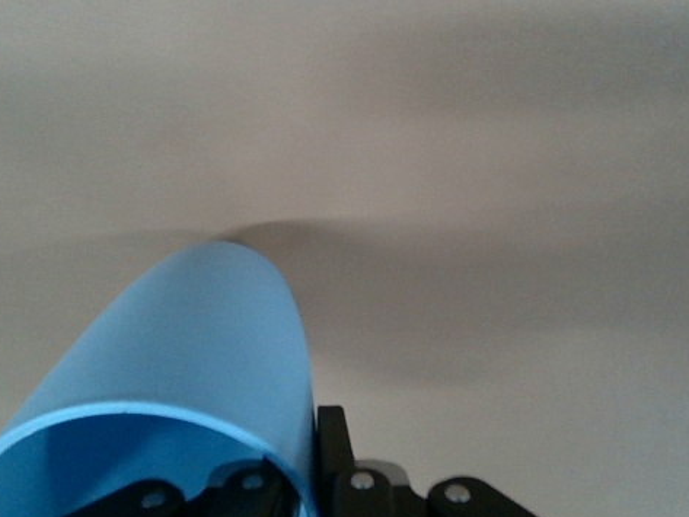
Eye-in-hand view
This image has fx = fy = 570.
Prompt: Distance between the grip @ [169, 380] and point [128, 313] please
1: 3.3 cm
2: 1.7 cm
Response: 1

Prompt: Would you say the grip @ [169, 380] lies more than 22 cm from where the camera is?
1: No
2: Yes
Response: 1

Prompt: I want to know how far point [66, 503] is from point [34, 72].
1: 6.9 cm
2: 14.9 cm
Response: 2

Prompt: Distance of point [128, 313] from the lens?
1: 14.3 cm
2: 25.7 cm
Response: 1

